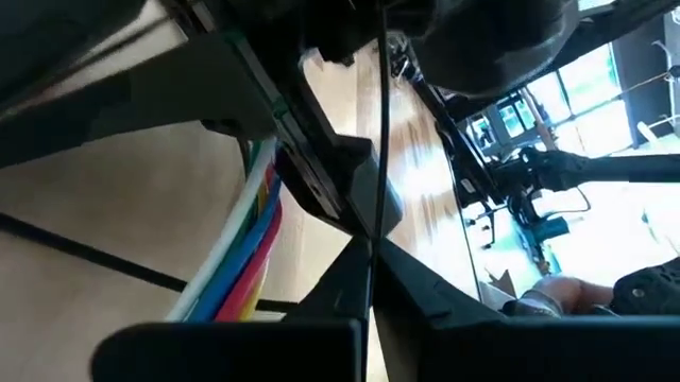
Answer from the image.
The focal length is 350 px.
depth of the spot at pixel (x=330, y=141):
114 mm.
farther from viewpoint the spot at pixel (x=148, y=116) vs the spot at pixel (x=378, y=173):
The spot at pixel (x=378, y=173).
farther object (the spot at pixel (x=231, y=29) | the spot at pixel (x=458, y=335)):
The spot at pixel (x=231, y=29).
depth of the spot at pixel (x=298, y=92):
99 mm.
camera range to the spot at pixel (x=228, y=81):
89 mm.
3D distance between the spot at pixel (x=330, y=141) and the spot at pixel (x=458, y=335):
79 mm.
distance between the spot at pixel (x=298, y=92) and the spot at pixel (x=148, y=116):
40 mm.
